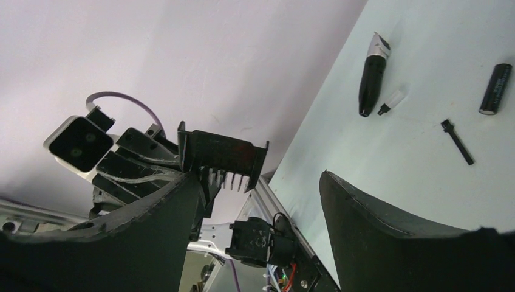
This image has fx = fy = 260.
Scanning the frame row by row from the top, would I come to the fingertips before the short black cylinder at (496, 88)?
No.
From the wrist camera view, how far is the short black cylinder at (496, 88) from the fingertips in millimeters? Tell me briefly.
364 millimeters in a straight line.
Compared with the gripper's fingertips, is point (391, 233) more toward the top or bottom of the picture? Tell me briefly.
Point (391, 233) is nearer the bottom of the picture than the gripper's fingertips.
